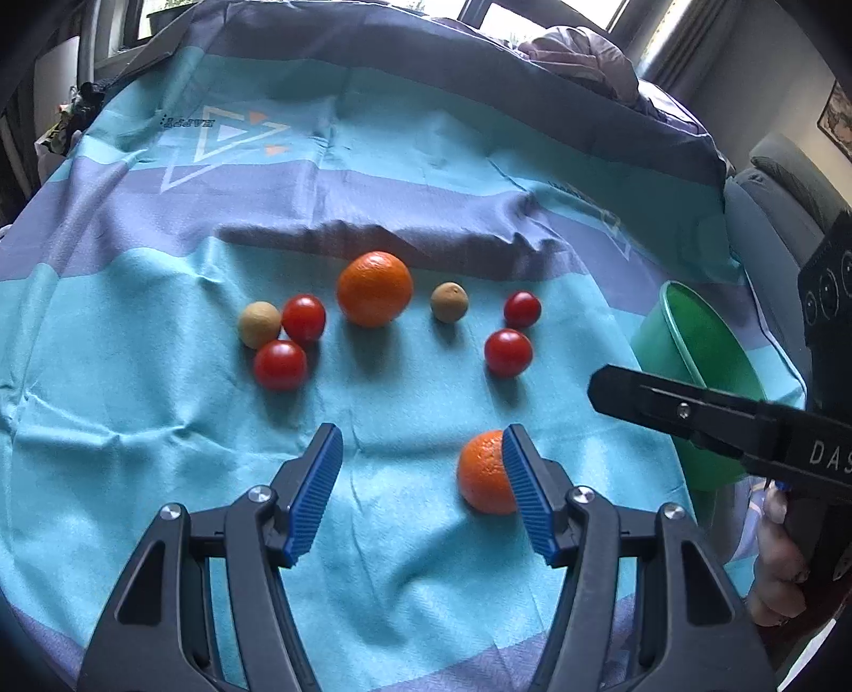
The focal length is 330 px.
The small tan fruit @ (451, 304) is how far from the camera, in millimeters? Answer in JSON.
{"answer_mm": 212}
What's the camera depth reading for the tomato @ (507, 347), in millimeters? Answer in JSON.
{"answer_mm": 200}
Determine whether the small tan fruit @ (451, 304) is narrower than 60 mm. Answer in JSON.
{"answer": true}
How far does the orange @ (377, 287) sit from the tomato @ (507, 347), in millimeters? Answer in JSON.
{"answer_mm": 87}
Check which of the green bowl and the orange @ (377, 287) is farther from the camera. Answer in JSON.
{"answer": "green bowl"}
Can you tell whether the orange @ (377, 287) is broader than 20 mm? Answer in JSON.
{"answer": true}
